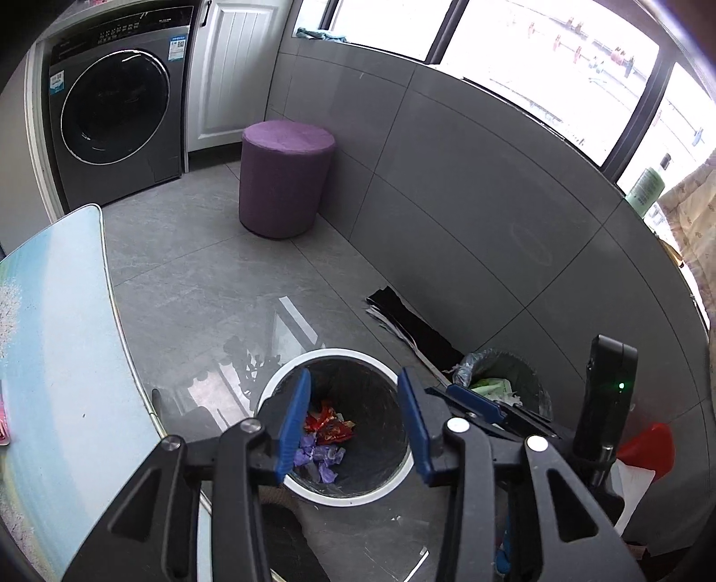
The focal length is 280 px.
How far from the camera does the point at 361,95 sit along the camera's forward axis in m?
0.681

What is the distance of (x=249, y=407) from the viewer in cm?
57.8

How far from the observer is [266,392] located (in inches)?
14.17

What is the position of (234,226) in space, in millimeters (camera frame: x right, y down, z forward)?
(-436, -274, 910)

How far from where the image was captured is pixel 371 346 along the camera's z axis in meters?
0.778

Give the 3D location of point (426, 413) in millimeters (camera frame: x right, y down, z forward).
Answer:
(24, 37, 84)

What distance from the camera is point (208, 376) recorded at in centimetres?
58.8

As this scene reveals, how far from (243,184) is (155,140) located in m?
0.526

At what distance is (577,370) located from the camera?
53.6 centimetres

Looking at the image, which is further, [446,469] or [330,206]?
[330,206]

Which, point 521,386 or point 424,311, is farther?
point 424,311

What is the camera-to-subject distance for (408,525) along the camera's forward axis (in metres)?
0.493

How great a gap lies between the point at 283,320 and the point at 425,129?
65.1 centimetres

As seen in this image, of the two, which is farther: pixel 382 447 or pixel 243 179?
pixel 243 179

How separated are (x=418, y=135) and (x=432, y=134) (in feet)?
0.144

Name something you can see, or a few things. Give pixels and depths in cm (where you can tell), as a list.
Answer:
- purple stool (287, 177): 73.8 cm
- table (54, 340)
- washing machine (117, 112)

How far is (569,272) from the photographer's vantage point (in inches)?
19.12

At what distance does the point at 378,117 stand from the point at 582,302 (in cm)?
74.7
